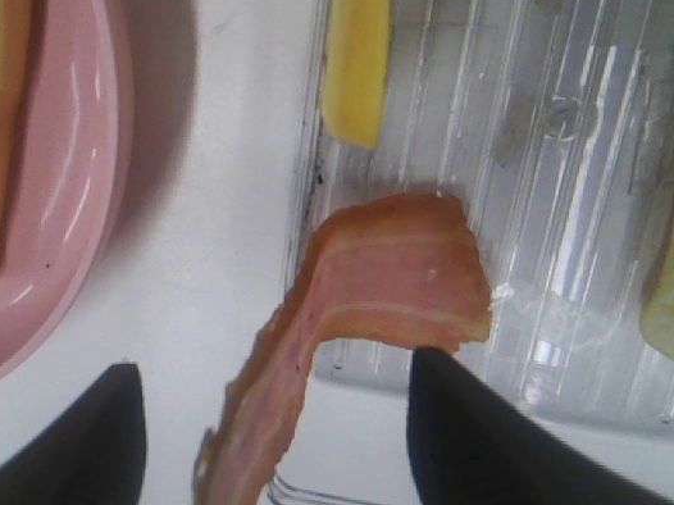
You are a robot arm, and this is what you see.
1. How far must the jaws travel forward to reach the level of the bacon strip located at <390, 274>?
Approx. 5.8cm.
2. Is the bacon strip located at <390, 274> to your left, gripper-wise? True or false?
False.
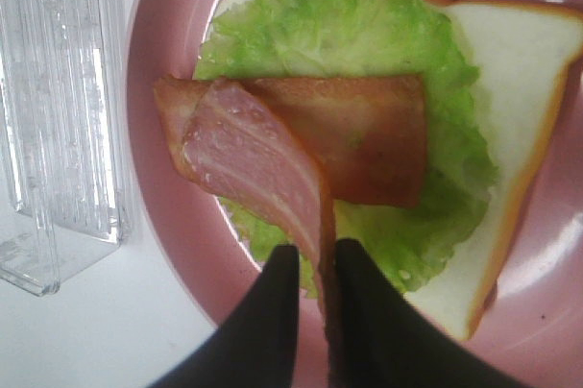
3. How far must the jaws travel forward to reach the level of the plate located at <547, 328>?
Approx. 2.1cm.
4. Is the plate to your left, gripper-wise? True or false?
False.
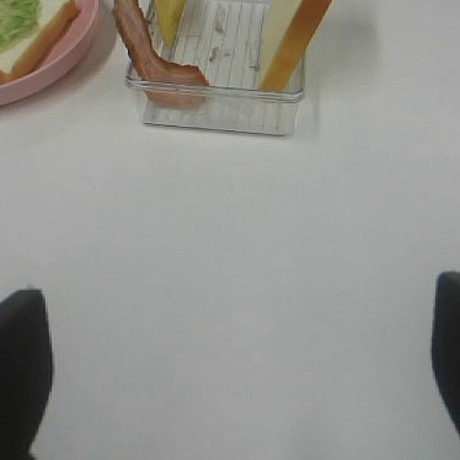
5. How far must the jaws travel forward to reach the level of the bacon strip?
Approx. 35.2cm.
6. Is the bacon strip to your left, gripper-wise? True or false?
True.
